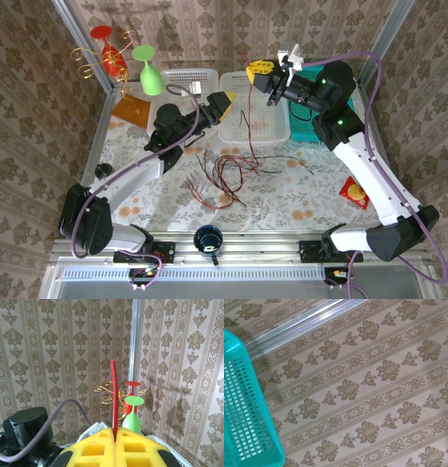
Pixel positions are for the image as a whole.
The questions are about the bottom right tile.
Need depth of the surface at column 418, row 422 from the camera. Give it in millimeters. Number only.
674
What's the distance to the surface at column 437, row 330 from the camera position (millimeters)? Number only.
705
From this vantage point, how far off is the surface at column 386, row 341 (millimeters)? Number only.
737
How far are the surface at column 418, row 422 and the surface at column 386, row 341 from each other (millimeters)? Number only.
264
